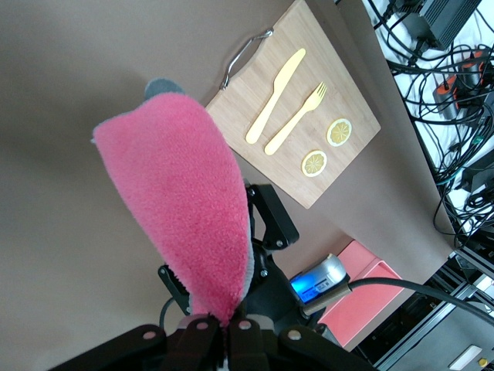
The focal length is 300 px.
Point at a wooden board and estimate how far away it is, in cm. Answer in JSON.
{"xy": [235, 106], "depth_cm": 46.9}
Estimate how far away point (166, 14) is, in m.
0.381
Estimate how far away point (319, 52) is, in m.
0.486
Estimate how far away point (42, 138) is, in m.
0.394
